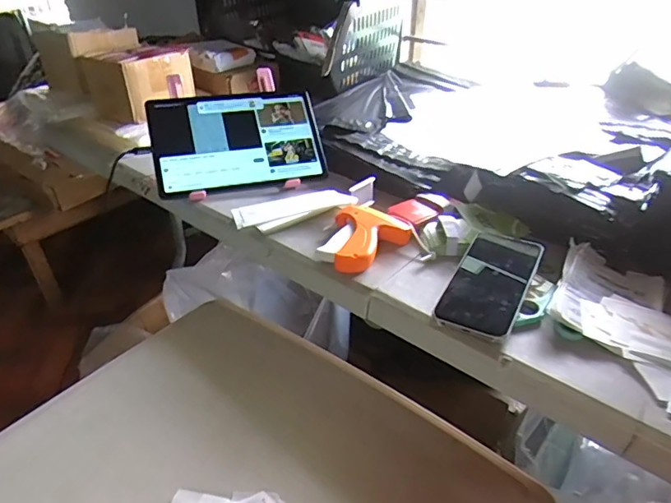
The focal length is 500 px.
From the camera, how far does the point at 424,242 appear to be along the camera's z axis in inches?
24.10

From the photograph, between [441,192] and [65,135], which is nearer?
[441,192]

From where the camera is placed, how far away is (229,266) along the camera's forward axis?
0.87 metres

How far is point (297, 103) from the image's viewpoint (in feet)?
2.55

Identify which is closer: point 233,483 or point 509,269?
point 233,483

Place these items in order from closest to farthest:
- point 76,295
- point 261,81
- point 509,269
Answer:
point 509,269 < point 261,81 < point 76,295

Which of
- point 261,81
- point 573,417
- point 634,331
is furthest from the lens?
point 261,81

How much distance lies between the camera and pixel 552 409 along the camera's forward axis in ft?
1.46

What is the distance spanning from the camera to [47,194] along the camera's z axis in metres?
1.28

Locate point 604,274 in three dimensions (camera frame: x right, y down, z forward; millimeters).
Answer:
(305, 27, 570)

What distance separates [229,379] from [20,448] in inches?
7.82

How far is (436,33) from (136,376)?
86.3 centimetres

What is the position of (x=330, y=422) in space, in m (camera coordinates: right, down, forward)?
(-0.004, 0.169, 0.500)

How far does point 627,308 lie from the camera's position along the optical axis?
1.715 feet

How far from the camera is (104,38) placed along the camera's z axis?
851mm

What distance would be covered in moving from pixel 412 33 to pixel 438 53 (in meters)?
0.08

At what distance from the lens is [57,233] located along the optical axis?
4.634 feet

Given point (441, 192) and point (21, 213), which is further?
point (21, 213)

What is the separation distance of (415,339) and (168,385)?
0.871 feet

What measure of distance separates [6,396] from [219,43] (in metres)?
1.02

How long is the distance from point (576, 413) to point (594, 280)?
0.18m

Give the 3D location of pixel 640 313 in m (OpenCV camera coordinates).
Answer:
(0.311, 0.063, 0.515)

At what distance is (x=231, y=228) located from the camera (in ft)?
2.17
